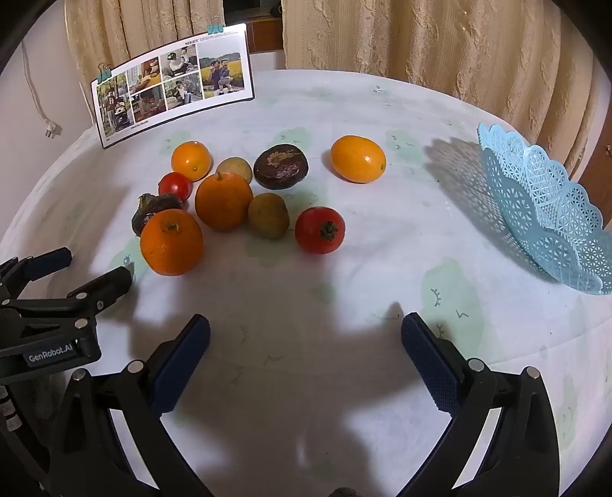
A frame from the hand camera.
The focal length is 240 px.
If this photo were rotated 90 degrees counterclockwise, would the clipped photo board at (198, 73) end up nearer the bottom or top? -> bottom
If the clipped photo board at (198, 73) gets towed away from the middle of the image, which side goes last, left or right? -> right
